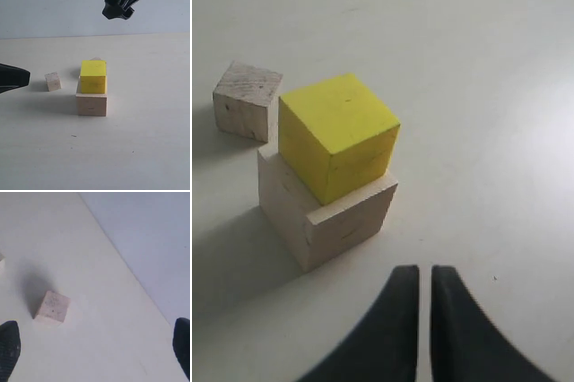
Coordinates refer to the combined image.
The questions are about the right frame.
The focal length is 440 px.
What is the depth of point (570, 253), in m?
0.464
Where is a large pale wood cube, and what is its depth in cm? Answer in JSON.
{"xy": [332, 219], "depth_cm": 32.5}
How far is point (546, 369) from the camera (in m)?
0.380
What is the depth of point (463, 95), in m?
0.574
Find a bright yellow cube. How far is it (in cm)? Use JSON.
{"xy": [336, 137], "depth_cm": 28.7}
